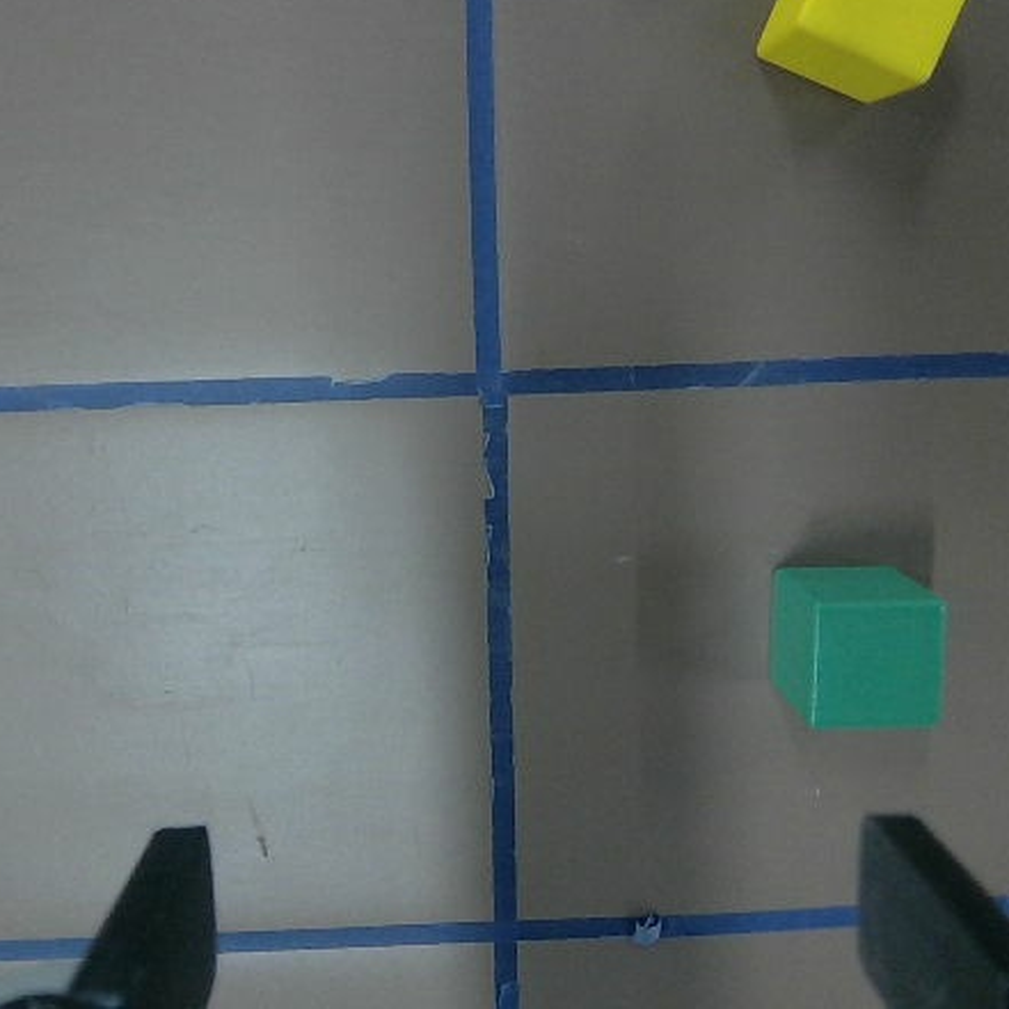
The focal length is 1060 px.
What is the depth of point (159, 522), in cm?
43.0
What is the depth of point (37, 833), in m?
0.45
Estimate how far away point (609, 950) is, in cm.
46.5
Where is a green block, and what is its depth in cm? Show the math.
Location: (859, 632)
Edges: (772, 648), (943, 648)
Size in the image = 943 - 772 = 171 px
Real size: about 6.6 cm
Distance = focal length * real size / size in the image = 1060 * 6.6 / 171 = 40.9 cm
